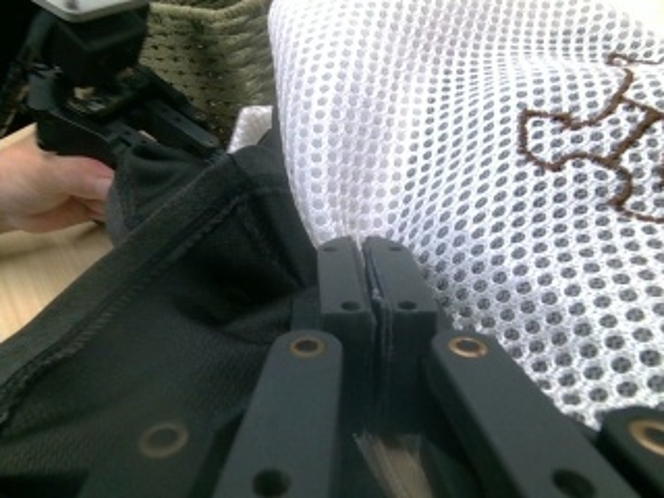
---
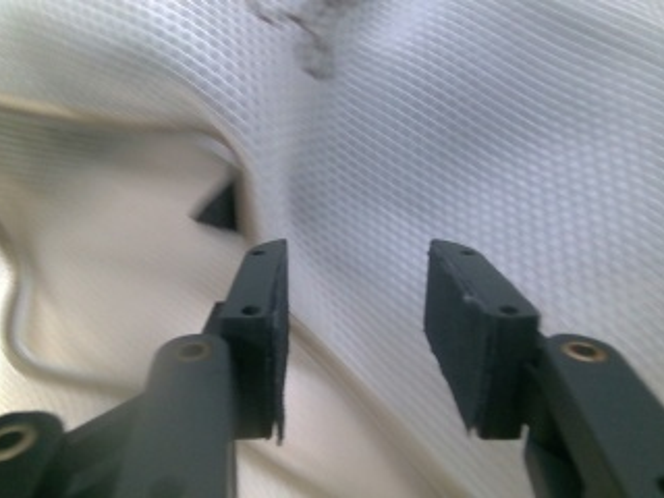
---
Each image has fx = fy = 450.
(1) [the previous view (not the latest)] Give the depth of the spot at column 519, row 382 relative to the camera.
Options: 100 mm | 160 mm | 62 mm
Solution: 62 mm
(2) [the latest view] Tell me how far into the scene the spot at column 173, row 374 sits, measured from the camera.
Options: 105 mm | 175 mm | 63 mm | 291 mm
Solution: 63 mm
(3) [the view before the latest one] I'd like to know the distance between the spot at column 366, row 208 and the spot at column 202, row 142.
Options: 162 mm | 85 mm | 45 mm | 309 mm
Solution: 162 mm
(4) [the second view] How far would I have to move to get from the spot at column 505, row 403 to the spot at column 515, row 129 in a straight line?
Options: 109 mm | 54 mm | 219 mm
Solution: 109 mm
